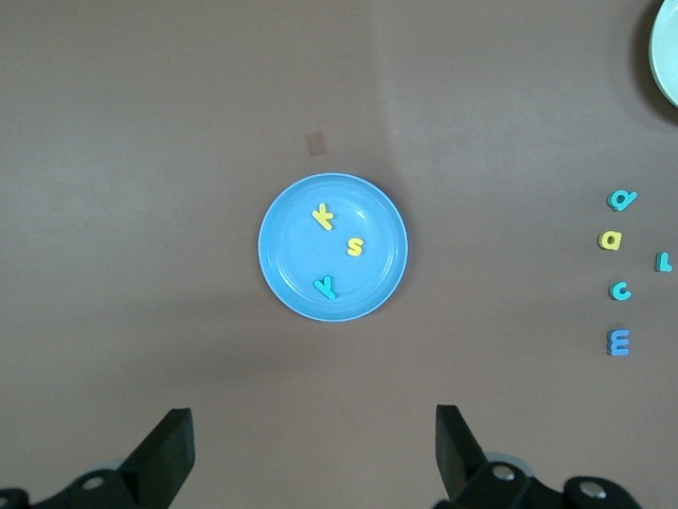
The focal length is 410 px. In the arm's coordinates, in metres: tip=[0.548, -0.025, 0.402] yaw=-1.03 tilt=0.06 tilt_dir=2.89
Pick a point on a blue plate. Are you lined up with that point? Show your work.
Blue plate: at (331, 276)
Where the gripper would land: (347, 266)
Gap right in the image ≈ -0.022 m
Gap up in the image ≈ -0.012 m
Image right, in the arm's axes = (cos(yaw), sin(yaw)) = (cos(-1.03), sin(-1.03)) = (0.515, -0.857)
Image up, in the arm's axes = (-sin(yaw), cos(yaw)) = (0.857, 0.515)
Move = gap right × image right + gap up × image up = -0.022 × (0.515, -0.857) + (-0.012) × (0.857, 0.515) = (-0.022, 0.013) m
Goal = tip + move = (0.548, -0.025) + (-0.022, 0.013) = (0.526, -0.012) m
Distance to move = √((-0.022)² + 0.013²) = 0.026 m
Lined up (within 0.02 m)? 0.026 ≥ 0.02, so no
